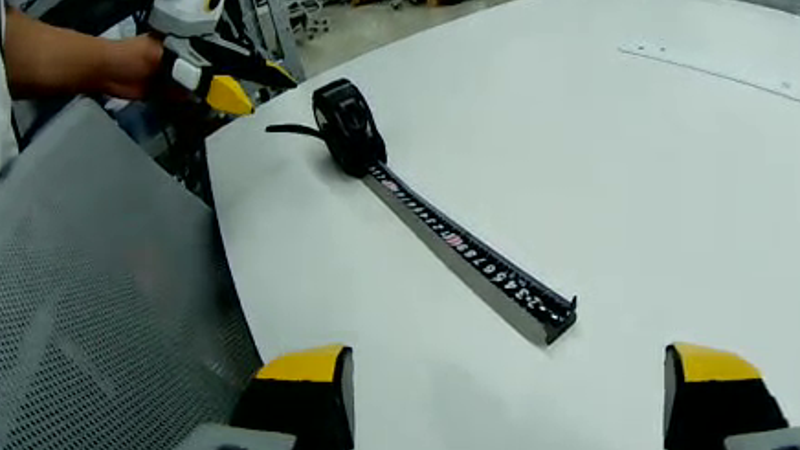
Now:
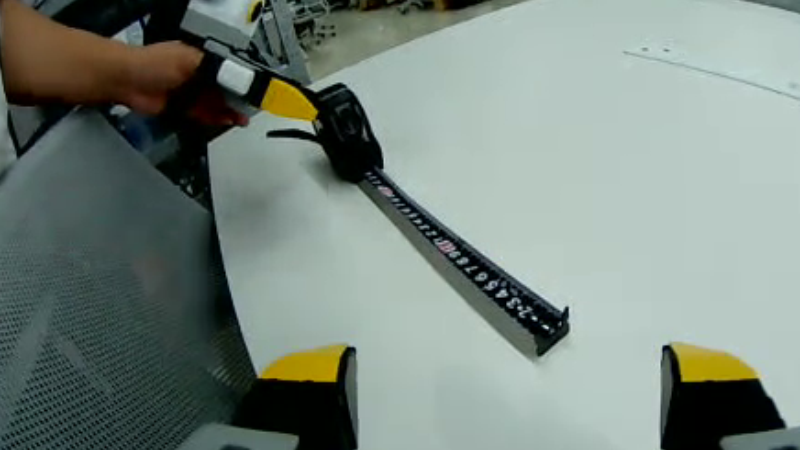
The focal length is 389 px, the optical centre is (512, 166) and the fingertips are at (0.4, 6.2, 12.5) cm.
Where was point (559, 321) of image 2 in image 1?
[567, 310]
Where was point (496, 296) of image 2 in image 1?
[505, 287]
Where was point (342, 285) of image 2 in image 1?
[348, 279]
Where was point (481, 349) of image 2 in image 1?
[487, 341]
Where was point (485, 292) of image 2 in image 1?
[494, 284]
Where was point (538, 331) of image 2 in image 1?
[547, 320]
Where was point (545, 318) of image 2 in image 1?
[554, 308]
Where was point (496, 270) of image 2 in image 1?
[504, 262]
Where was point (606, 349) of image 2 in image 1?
[615, 340]
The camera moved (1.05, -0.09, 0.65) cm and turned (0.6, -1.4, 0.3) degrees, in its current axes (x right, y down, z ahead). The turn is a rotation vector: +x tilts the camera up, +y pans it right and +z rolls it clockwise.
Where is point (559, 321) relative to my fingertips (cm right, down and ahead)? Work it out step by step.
Same point in image 1: (567, 310)
Lens distortion: small
Without the rotation = (567, 310) rotated by (-0.6, 1.4, -0.3) degrees = (578, 315)
Disparity in x = 578 - 559 = 19 px
Pixels from centre = 578 - 512 = 66 px
Depth = (focal length * move right - pixels from centre * move ahead) / disparity = (389 * 1.05 - 66 * 0.65) / 19 = (408.45 - 42.9) / 19 = 365.55 / 19 = 19.2 cm
Right of the camera ~ 2.5 cm
Down from the camera ~ 8.1 cm
From the fingertips = (right, down, depth) - fingertips = (2.5, 8.1, 19.2) - (0.4, 6.2, 12.5) = (2.1, 1.9, 6.7) cm
Is that point where the fingertips would close? no
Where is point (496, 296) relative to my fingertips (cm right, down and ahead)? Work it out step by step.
Same point in image 1: (505, 287)
Lens distortion: small
Without the rotation = (505, 287) rotated by (-0.6, 1.4, -0.3) degrees = (515, 291)
Disparity in x = 515 - 496 = 19 px
Pixels from centre = 515 - 512 = 3 px
Depth = (focal length * move right - pixels from centre * move ahead) / disparity = (389 * 1.05 - 3 * 0.65) / 19 = (408.45 - 1.95) / 19 = 406.5 / 19 = 21.4 cm
Right of the camera ~ -0.9 cm
Down from the camera ~ 7.5 cm
From the fingertips = (right, down, depth) - fingertips = (-0.9, 7.5, 21.4) - (0.4, 6.2, 12.5) = (-1.3, 1.3, 8.9) cm
Is that point where the fingertips would close? no
